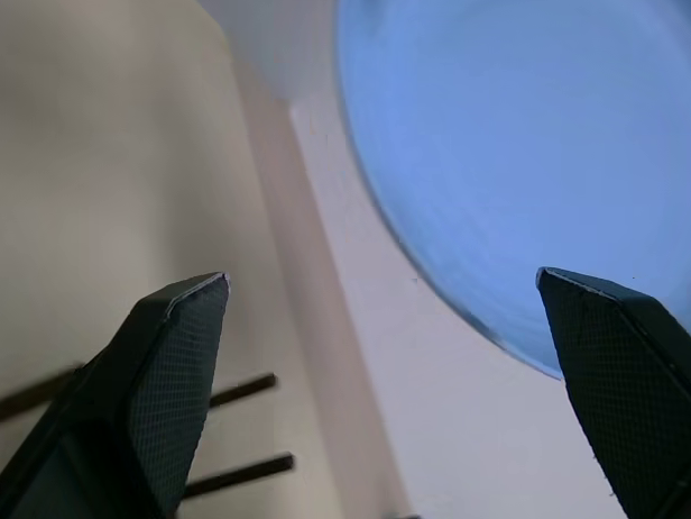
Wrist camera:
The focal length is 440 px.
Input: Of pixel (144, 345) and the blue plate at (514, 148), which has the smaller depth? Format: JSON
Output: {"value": "pixel (144, 345)"}
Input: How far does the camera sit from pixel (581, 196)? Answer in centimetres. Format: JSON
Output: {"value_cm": 15.6}
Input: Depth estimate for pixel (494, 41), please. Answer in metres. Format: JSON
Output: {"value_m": 0.163}
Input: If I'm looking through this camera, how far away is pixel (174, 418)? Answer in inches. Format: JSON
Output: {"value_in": 2.8}
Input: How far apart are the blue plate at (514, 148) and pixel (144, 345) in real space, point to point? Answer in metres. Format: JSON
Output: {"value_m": 0.146}
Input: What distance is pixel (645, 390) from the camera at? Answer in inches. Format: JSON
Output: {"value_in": 2.6}
